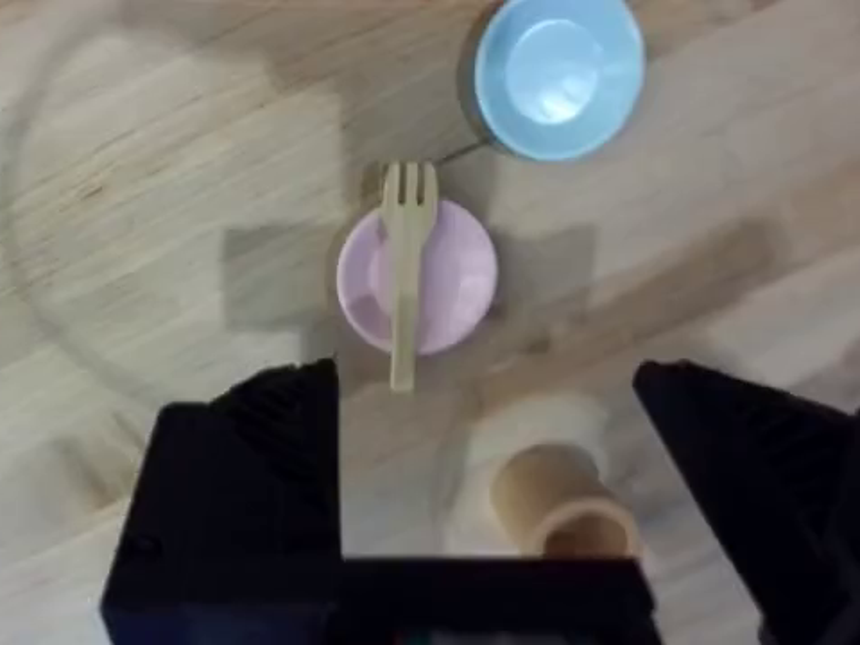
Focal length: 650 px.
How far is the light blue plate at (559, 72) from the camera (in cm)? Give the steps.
Real span ≈ 7.9 cm
Edge pixels: (472, 80), (642, 80)
Span in the image = 642 − 472 = 170 px
Depth = focal length × real span ÷ span in the image = 650 × 7.9 ÷ 170 = 30.2 cm
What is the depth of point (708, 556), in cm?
39.7
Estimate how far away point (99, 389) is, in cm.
32.9
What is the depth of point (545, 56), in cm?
30.1
